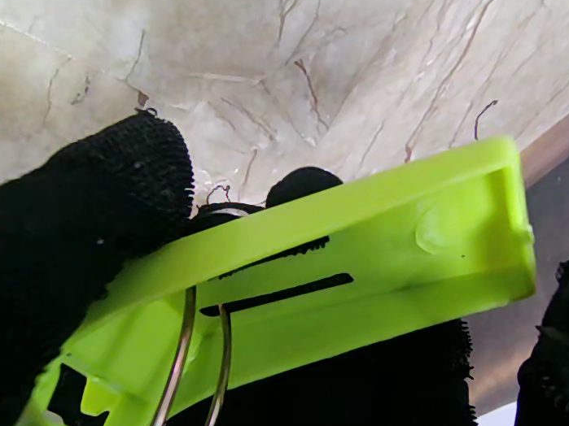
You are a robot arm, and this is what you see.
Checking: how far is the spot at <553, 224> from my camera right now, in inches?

The camera is 15.9in from the spot at <553, 224>.

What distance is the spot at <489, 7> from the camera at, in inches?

Approximately 9.6in.

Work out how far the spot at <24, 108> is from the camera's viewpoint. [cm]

Roughly 20.1cm from the viewpoint.

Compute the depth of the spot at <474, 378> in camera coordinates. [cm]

The spot at <474, 378> sits about 45.1cm away.

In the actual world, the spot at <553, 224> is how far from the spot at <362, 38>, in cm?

Close to 30.3cm.

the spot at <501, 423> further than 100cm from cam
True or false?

false

